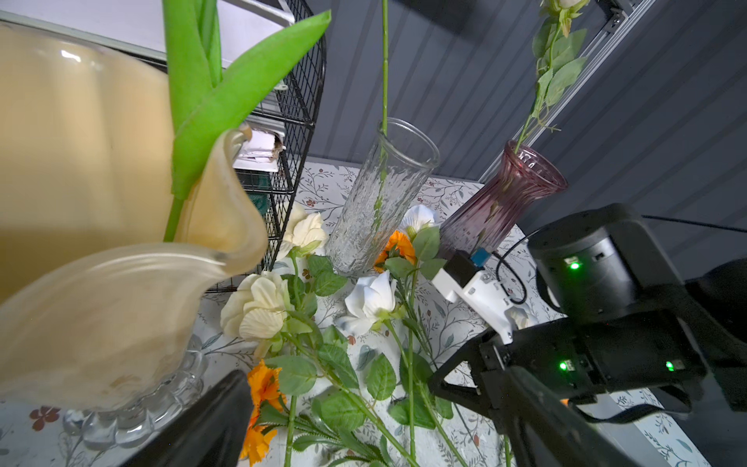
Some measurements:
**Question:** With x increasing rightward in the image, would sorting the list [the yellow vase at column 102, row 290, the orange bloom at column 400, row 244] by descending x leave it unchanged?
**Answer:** no

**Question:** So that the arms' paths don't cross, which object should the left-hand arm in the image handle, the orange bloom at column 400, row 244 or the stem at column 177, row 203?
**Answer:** the stem

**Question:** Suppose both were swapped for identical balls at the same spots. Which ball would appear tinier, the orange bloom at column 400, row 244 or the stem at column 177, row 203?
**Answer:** the orange bloom

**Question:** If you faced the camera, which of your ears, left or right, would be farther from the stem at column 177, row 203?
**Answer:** left

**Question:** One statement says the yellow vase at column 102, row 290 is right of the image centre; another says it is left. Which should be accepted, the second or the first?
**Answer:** the second

